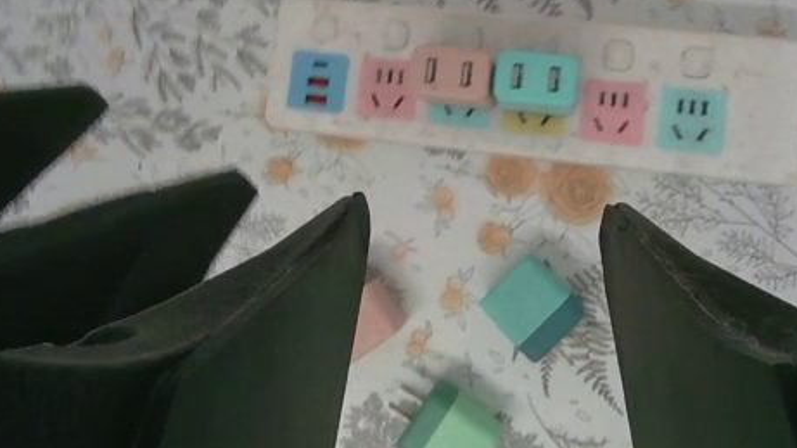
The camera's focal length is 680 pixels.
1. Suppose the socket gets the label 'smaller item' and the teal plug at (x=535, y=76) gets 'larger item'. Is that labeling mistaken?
yes
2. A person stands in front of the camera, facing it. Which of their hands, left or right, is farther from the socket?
right
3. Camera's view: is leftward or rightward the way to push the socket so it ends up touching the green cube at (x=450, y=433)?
leftward
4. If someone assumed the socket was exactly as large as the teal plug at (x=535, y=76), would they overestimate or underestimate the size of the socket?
underestimate
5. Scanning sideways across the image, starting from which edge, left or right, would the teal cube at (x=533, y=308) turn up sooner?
right
